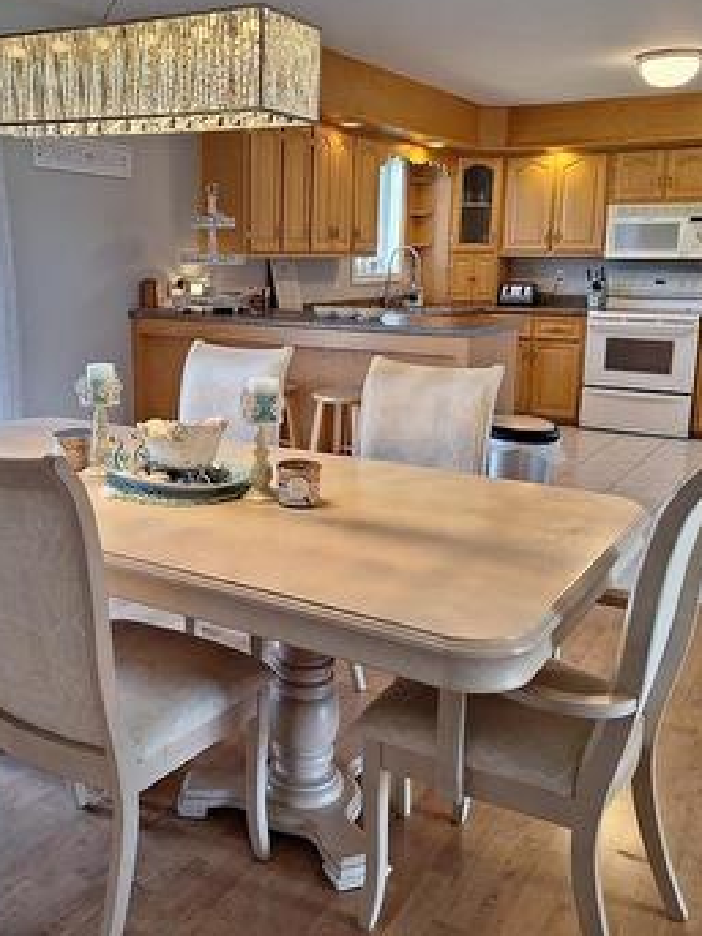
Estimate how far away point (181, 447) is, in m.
2.24
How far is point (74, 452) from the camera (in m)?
2.43
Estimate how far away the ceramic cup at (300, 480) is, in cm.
211.3
